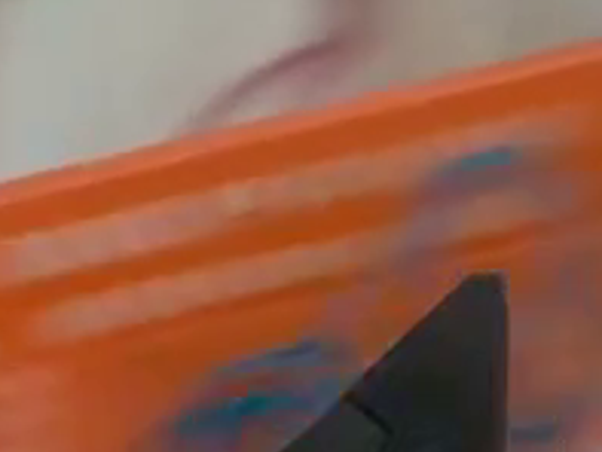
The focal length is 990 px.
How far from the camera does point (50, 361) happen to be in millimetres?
217

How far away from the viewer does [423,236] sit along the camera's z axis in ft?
0.727

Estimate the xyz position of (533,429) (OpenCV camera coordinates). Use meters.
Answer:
(0.049, 0.043, 0.207)

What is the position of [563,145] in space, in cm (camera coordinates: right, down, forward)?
(5.5, -1.7, 20.2)

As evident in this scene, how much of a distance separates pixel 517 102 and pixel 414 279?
54 millimetres

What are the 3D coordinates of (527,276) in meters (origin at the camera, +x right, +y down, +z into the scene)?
(0.052, 0.011, 0.222)

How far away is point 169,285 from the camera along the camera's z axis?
0.711 feet

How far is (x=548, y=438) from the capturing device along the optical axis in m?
0.205

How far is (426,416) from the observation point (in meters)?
0.072

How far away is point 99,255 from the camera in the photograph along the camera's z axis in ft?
0.672

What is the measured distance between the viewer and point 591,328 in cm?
21.4

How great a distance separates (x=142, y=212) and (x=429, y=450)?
0.136 m

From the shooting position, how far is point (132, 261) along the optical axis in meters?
0.208

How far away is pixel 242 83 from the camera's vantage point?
10.28 inches
